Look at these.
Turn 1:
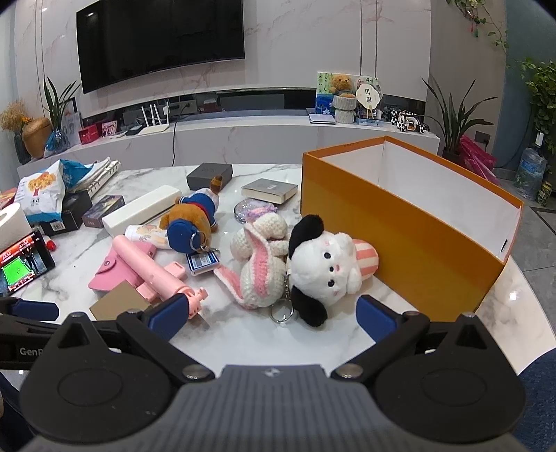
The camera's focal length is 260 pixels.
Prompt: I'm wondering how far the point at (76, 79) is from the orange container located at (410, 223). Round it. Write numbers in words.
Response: two hundred twenty-seven centimetres

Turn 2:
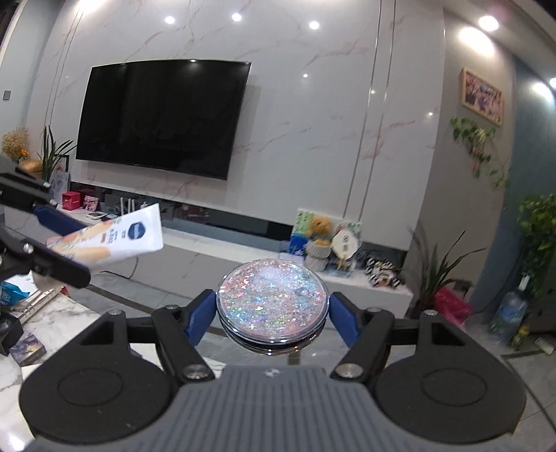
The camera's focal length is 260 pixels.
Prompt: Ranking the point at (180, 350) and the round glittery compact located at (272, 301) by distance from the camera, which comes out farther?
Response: the round glittery compact located at (272, 301)

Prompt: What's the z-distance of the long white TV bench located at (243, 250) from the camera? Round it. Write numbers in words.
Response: one hundred fifty-three centimetres

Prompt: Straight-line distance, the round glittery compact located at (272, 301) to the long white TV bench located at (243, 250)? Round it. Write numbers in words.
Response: one hundred forty centimetres

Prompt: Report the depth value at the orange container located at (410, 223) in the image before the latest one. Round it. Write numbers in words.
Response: twenty-five centimetres

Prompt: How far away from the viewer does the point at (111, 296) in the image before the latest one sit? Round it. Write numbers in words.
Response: twenty-four centimetres

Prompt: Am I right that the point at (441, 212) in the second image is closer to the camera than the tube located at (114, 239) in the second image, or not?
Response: no

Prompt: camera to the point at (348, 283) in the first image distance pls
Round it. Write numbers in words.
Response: twenty-five centimetres

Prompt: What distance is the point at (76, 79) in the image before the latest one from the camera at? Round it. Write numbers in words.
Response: one hundred twenty-eight centimetres

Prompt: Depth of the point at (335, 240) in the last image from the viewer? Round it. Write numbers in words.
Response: one hundred forty-four centimetres

